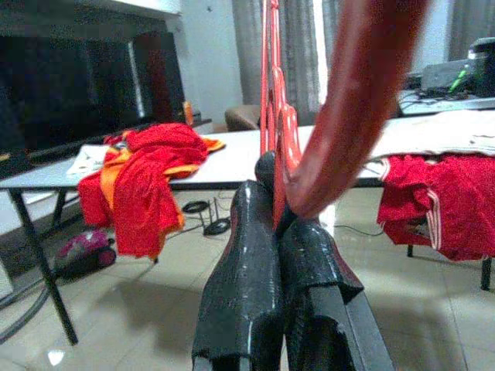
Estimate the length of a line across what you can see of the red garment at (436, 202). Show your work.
Actual span ≈ 15.7 cm
Edge pixels: (436, 163), (436, 249)
Span in pixels = 249 − 163 = 86 px
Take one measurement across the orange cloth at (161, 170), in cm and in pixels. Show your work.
Actual span ≈ 33.6 cm
Edge pixels: (113, 224), (195, 133)
Span in pixels = √((195 − 113)² + (224 − 133)²) = 122 px
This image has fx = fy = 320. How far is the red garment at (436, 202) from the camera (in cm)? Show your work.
Depth = focal length × actual span / span in pixels = 320 × 15.7 / 86 = 58.4 cm
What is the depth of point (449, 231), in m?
0.557
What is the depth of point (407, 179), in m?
0.559
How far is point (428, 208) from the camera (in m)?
0.548
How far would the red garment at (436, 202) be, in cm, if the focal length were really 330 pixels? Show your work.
Depth = focal length × actual span / span in pixels = 330 × 15.7 / 86 = 60.2 cm
